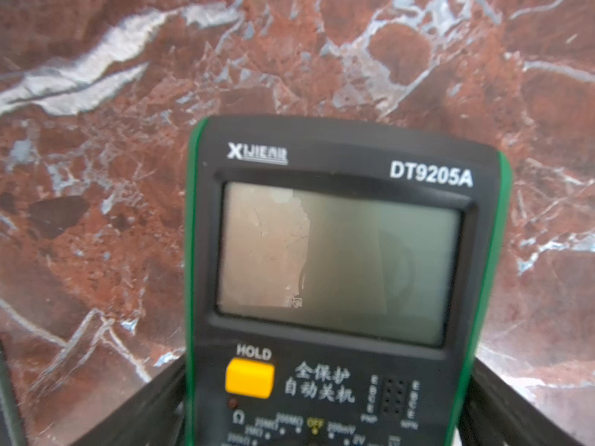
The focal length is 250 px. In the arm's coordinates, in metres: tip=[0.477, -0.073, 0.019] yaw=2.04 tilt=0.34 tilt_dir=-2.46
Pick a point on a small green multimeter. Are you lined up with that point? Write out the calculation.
Small green multimeter: pixel (337, 251)
Spot straight below the gripper: (326, 363)
Error right in the image ≈ 0.005 m
Error up in the image ≈ 0.047 m
Image right, in the arm's axes = (cos(yaw), sin(yaw)) = (cos(2.04), sin(2.04)) = (-0.452, 0.892)
Image up, in the arm's axes = (-sin(yaw), cos(yaw)) = (-0.892, -0.452)
Move = error right · image right + error up · image up = 0.005 · (-0.452, 0.892) + 0.047 · (-0.892, -0.452) = (-0.044, -0.017) m
New position = tip + move = (0.477, -0.073) + (-0.044, -0.017) = (0.433, -0.090) m
Distance to move = √((-0.044)² + (-0.017)²) = 0.047 m
Lined up (within 0.02 m)? 0.047 ≥ 0.02, so no
